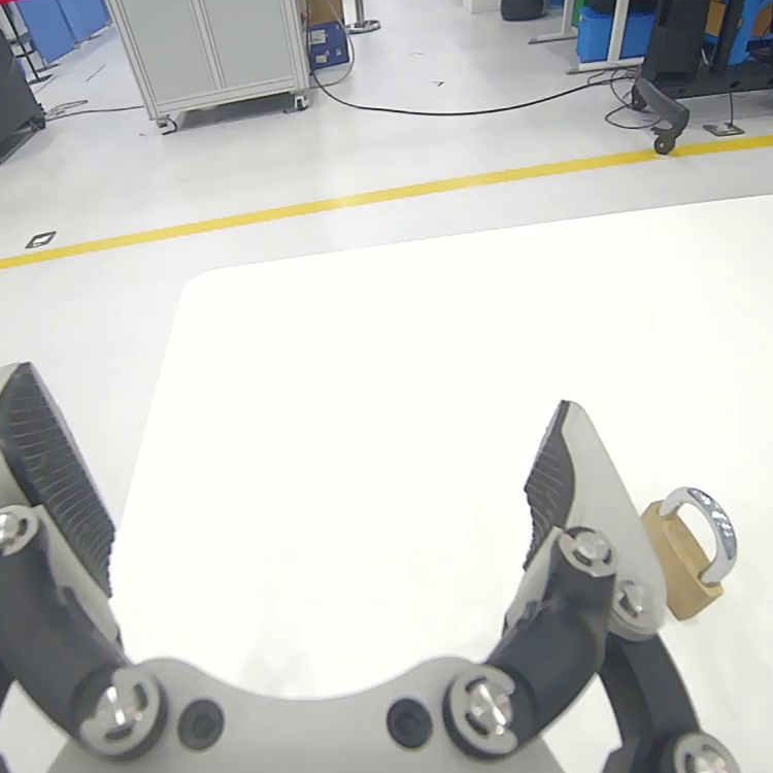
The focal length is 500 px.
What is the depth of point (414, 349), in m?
0.360
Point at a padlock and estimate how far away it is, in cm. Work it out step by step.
Position in the image: (685, 559)
Edges: (677, 490), (711, 603)
Size in pixels = √((711 - 677)² + (603 - 490)²) = 118 px
Real size ≈ 4.9 cm
Distance from the camera = focal length × real size / size in pixels = 500 × 4.9 / 118 = 20.8 cm
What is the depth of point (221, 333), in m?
0.407
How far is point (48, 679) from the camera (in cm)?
6.5
